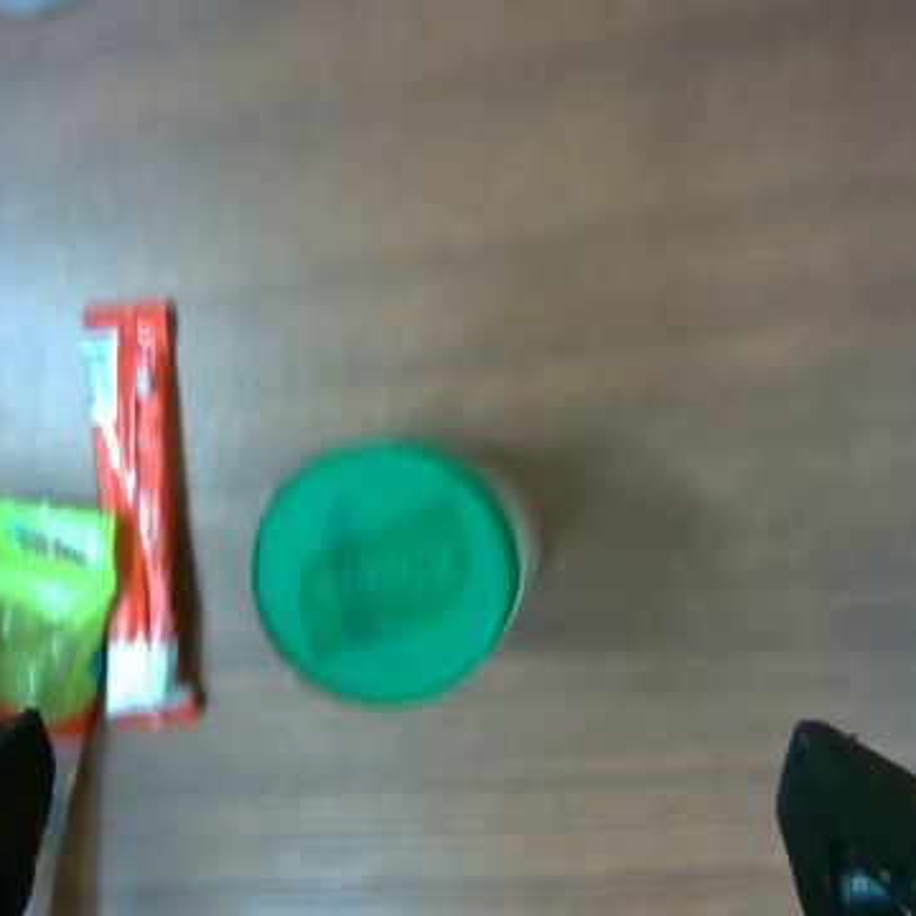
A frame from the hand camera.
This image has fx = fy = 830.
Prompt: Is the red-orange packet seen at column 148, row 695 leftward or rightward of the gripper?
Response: left

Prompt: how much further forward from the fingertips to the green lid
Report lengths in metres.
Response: ~0.098 m

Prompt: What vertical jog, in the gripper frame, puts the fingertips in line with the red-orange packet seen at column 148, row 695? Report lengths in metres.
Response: 0.129 m down

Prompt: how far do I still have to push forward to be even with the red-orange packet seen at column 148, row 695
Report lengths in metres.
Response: ~0.159 m

